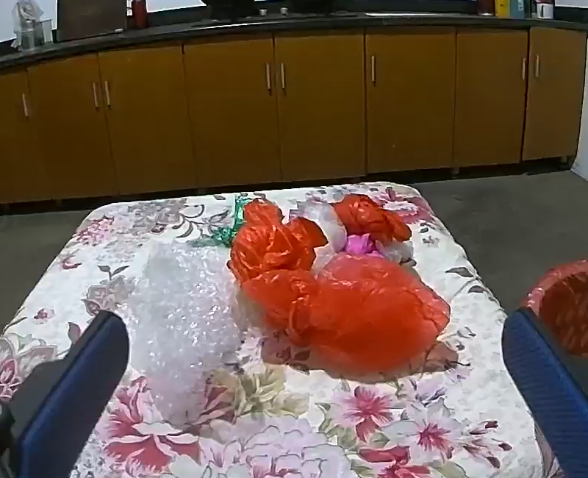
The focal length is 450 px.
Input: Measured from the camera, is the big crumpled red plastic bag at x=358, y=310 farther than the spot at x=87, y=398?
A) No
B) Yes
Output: B
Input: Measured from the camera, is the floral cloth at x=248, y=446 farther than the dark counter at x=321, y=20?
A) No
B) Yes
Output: A
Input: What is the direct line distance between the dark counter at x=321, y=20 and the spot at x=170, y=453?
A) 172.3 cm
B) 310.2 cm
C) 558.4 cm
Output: A
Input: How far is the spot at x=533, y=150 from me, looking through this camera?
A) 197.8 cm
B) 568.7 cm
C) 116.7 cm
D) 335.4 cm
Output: A
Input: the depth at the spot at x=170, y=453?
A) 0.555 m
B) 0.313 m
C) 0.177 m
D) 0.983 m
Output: B
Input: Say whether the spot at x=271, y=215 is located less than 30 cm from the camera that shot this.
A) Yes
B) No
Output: B
